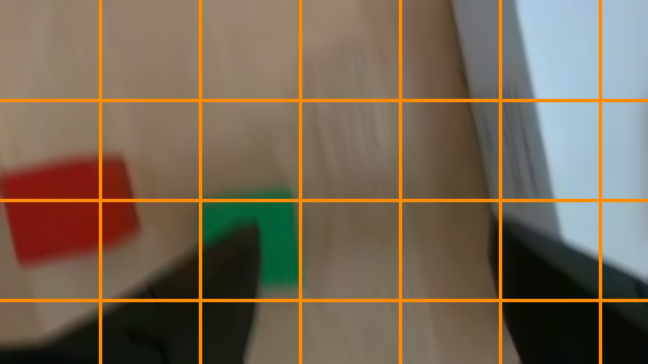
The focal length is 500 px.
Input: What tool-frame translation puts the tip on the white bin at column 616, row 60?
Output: right 103 millimeters, up 23 millimeters, forward 98 millimeters
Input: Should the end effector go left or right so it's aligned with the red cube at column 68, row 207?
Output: left
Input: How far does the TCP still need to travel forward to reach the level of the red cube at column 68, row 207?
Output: 39 millimeters
